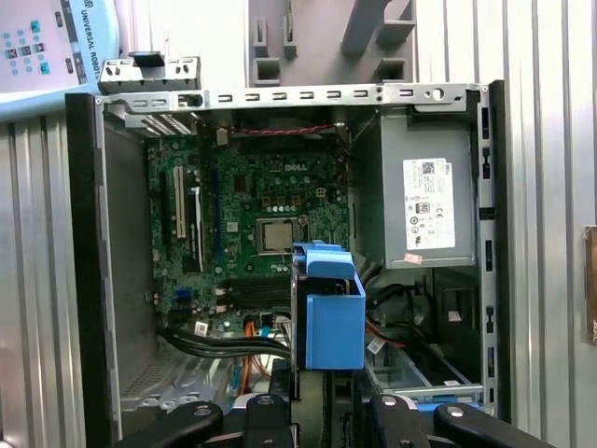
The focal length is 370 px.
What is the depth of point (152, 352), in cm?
44.2
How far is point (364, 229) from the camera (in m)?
0.414
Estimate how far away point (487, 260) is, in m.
0.313
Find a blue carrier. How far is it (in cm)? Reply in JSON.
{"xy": [331, 322], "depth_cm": 12.2}
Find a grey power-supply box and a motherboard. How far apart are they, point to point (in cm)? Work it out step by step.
Grey power-supply box: pixel (424, 200), depth ≈ 31.8 cm
Motherboard: pixel (266, 219), depth ≈ 45.1 cm
Difference across the image ≈ 14.9 cm
Depth difference = 45.1 − 31.8 = 13.3 cm
Distance = √(difference across the image² + depth difference²) = √(14.9² + 13.3²) = 20.0 cm
